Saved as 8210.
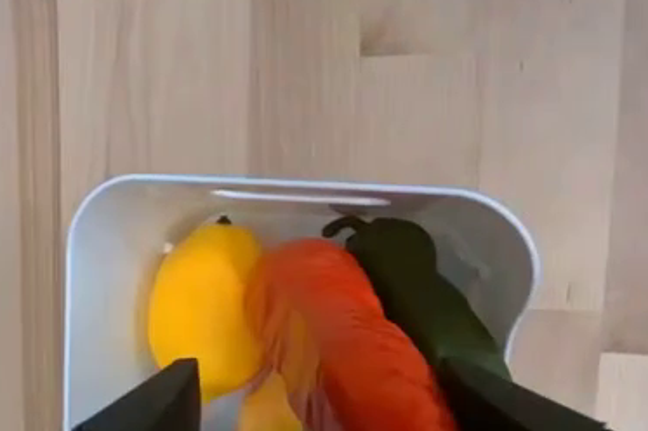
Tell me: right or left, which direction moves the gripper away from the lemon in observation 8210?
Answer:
right
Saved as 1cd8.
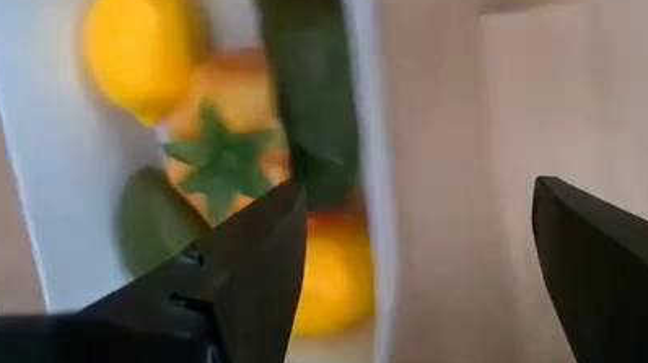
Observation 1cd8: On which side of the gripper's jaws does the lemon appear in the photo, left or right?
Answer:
left
